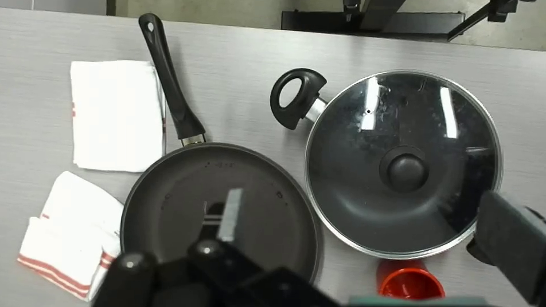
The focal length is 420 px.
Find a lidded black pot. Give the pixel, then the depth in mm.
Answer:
(402, 122), 562 mm

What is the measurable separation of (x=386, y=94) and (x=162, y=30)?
314 millimetres

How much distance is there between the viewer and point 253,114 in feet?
2.166

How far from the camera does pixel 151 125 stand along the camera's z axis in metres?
0.686

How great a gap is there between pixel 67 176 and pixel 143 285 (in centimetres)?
69.2

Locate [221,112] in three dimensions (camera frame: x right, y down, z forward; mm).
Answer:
(-81, -65, 666)

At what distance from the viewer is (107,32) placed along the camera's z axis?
0.683m

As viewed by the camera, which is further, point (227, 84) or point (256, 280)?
point (227, 84)

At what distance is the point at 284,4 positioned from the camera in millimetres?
1429

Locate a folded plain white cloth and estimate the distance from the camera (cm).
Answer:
(116, 117), 69.7 cm

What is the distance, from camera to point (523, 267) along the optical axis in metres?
0.130

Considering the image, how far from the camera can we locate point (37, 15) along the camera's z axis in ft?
2.283

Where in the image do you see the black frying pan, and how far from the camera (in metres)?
(276, 202), 0.676 metres

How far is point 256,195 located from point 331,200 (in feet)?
0.472

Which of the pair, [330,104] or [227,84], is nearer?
[330,104]

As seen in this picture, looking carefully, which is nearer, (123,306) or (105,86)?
(123,306)

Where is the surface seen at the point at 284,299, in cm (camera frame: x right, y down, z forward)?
(0.3, 3.1, 9.0)

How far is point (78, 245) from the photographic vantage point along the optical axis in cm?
72.9

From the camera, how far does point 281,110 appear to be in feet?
1.777

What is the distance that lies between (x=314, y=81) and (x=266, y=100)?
0.135m

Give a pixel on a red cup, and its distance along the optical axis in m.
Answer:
[411,283], 0.629 m
